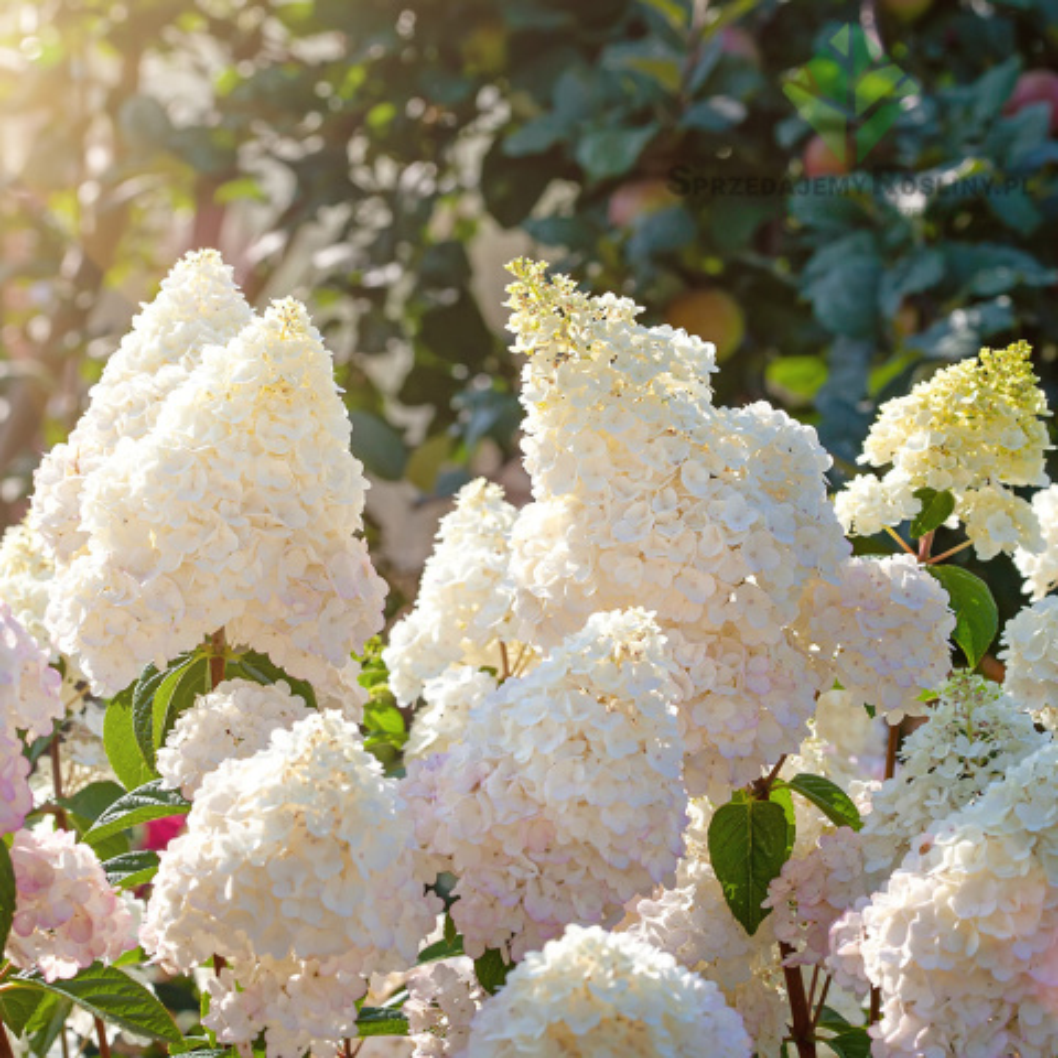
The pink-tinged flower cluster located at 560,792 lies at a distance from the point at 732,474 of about 0.7 feet.
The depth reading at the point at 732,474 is 4.0 feet.
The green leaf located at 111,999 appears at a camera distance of 3.9 feet.
